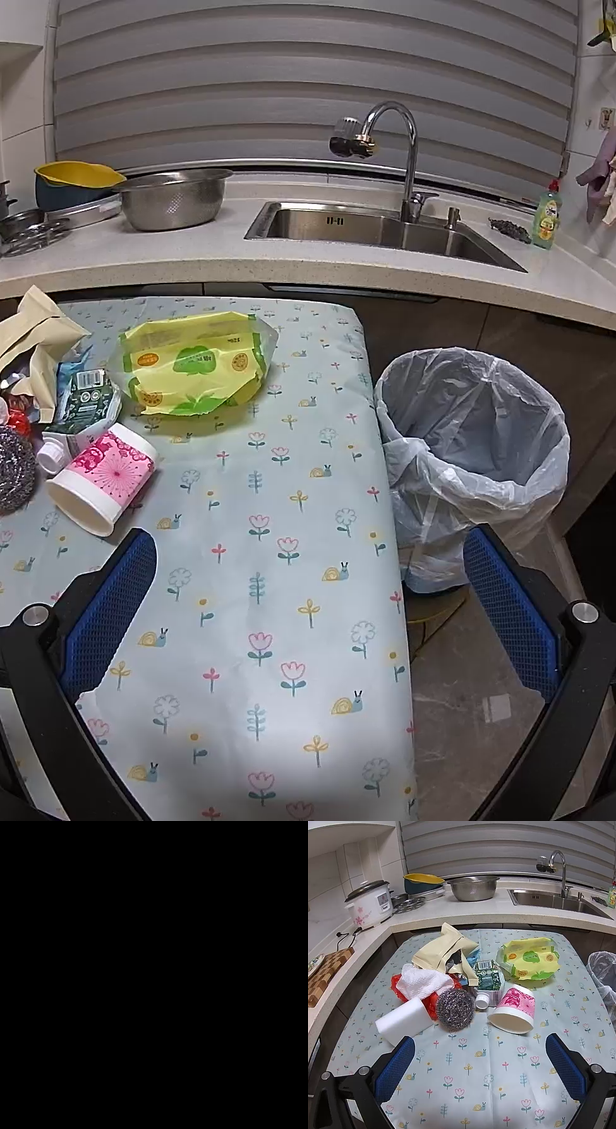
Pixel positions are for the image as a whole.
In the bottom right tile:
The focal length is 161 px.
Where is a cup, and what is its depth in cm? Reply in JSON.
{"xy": [512, 1011], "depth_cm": 26.6}
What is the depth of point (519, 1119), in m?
0.18
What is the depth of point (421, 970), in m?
0.30
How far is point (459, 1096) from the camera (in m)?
0.21
